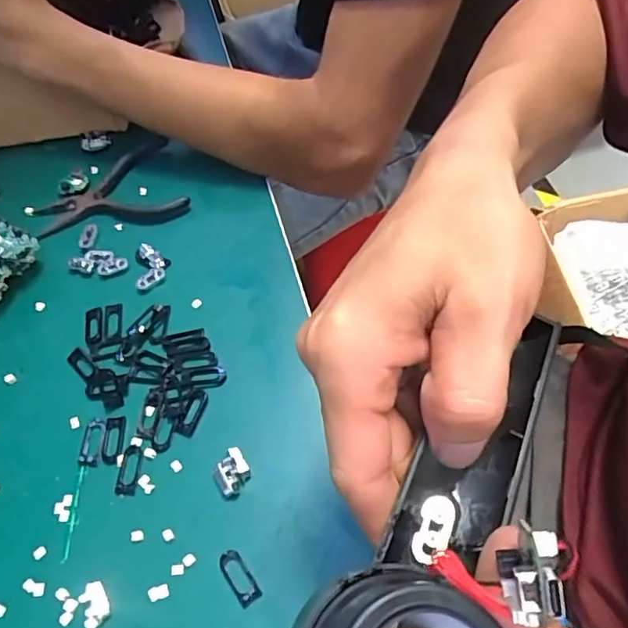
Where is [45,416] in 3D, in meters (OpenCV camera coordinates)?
(-0.168, 0.064, 0.347)

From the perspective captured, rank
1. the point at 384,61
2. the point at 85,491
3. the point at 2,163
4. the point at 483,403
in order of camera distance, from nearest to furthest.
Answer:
the point at 483,403, the point at 85,491, the point at 384,61, the point at 2,163

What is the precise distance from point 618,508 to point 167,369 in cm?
28.4

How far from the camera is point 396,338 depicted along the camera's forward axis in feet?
0.559

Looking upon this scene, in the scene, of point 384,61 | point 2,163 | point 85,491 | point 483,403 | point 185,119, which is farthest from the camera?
point 2,163

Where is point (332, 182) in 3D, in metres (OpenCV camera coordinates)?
(0.014, -0.098, 0.413)

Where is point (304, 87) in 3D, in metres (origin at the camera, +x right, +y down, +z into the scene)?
(-0.007, -0.160, 0.393)

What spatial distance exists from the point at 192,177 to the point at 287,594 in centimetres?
30.7

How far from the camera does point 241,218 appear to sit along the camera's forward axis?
0.413 meters

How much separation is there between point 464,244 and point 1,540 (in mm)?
301

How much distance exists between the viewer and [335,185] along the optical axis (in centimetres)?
41.7

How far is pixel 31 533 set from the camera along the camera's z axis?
310 mm

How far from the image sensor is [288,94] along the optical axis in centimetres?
39.3

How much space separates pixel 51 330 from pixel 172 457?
0.433ft

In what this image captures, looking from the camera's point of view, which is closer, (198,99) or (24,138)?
(198,99)

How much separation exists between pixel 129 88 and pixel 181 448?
0.855 ft

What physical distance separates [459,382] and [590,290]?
2.672ft

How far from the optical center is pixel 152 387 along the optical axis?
0.348m

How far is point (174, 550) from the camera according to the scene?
11.70 inches

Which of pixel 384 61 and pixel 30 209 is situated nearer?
pixel 384 61

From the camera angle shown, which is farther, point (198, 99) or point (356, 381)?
point (198, 99)

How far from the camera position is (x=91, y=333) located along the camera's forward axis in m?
0.370

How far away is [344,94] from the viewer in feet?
1.263
